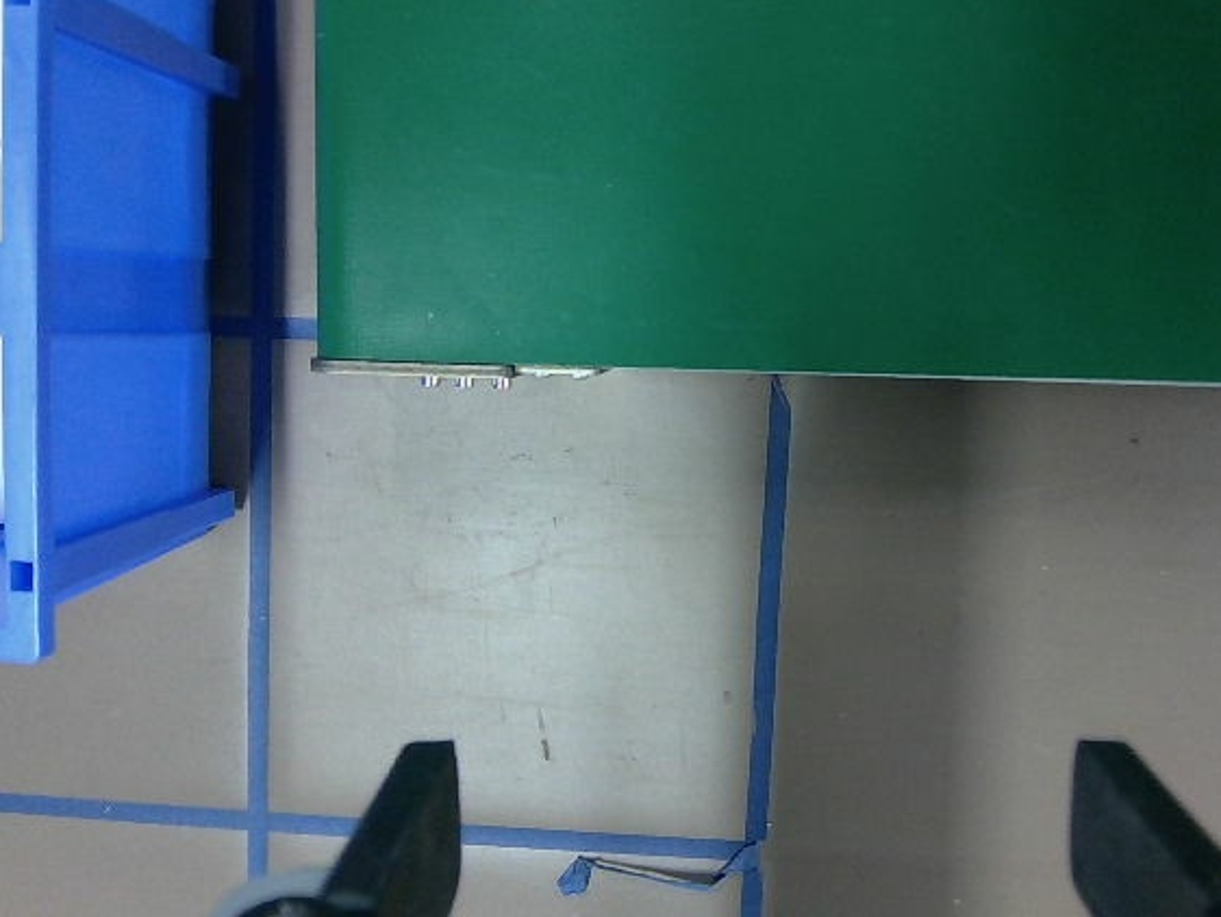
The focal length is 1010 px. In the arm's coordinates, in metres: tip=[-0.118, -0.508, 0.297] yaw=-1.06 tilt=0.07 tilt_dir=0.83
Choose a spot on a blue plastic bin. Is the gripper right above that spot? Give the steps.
Blue plastic bin: pixel (109, 70)
Where the gripper would land: (745, 495)
Offset right in the image ≈ -0.230 m
Offset up in the image ≈ 0.172 m
Image right, in the arm's axes = (cos(yaw), sin(yaw)) = (cos(-1.06), sin(-1.06)) = (0.489, -0.872)
Image up, in the arm's axes = (-sin(yaw), cos(yaw)) = (0.872, 0.489)
Move = offset right × image right + offset up × image up = -0.230 × (0.489, -0.872) + 0.172 × (0.872, 0.489) = (0.038, 0.285) m
Goal = tip + move = (-0.118, -0.508) + (0.038, 0.285) = (-0.080, -0.223) m
Distance to move = √(0.038² + 0.285²) = 0.288 m
Lined up (within 0.02 m)? 0.288 ≥ 0.02, so no
